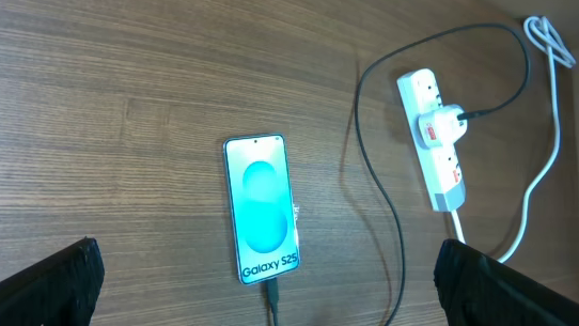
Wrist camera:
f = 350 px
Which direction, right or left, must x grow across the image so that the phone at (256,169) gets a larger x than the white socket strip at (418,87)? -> left
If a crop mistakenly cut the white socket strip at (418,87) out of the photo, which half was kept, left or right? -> left
